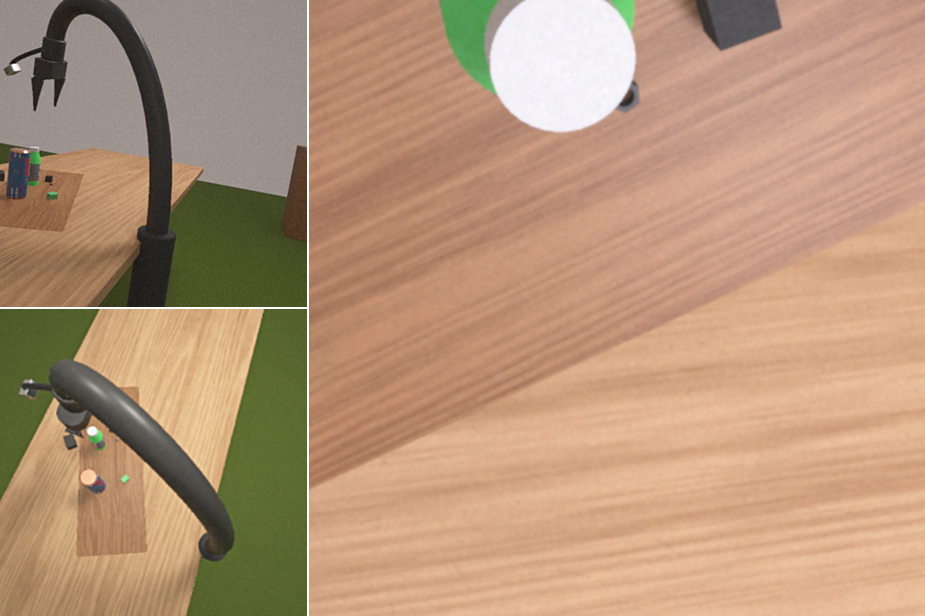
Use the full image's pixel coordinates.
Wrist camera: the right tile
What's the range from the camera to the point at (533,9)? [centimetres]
22.0 centimetres.

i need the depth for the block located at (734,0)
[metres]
0.331 metres.

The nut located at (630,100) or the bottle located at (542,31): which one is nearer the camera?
The bottle.

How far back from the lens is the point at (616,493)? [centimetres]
44.7 centimetres.

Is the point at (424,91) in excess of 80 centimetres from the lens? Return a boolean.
False

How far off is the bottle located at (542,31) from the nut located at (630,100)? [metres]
0.139 metres.

